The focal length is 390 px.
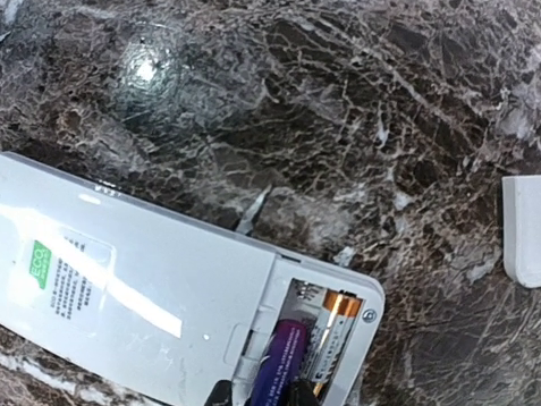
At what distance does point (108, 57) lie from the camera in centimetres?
11.7

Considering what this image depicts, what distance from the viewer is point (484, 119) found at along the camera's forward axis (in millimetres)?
114

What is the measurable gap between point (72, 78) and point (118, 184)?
0.042m

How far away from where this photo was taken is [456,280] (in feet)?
0.379

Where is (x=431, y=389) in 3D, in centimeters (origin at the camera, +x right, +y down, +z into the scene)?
(5.6, 6.4, 11.6)

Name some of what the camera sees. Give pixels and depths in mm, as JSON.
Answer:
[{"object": "battery", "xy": [272, 385], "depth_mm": 93}]

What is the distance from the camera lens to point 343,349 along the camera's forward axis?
104mm

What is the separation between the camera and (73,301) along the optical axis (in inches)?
3.96

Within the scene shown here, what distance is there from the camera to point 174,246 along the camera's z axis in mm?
101

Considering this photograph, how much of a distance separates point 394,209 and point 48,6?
0.143m

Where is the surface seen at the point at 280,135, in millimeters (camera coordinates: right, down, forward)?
(3, -20, 116)

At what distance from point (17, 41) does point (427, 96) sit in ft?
0.488

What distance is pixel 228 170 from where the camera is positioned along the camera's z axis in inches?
4.59

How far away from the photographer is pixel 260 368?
0.098 metres
